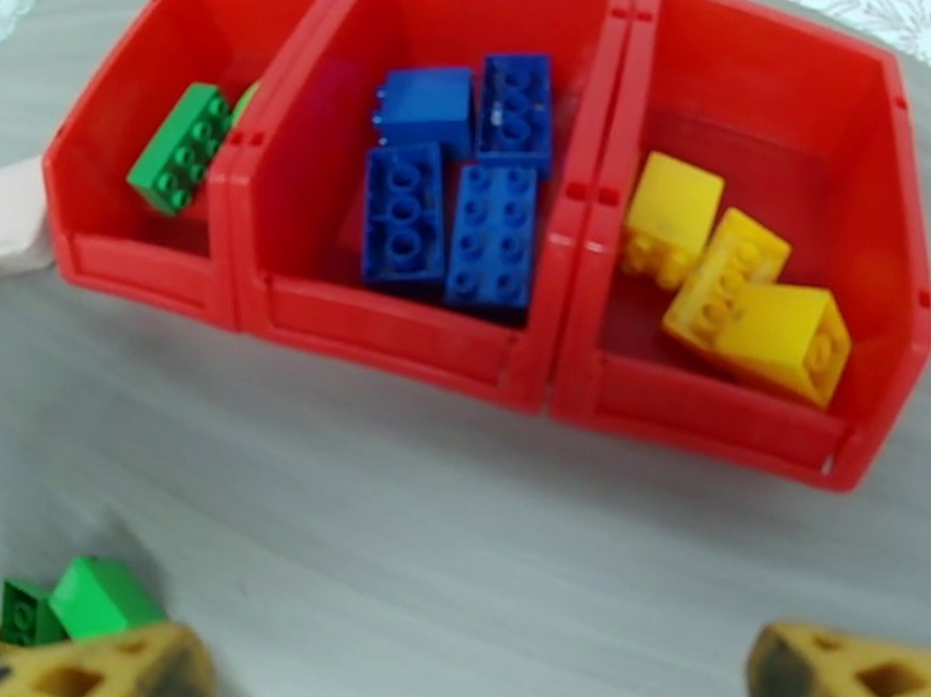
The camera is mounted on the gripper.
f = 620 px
Between saying the green lego at (181, 149) is on the photo's right and saying it is on the photo's left, which is the mistake, the first or the second? the first
Is the green lego at (181, 149) closer to the right or left edge of the photo? left
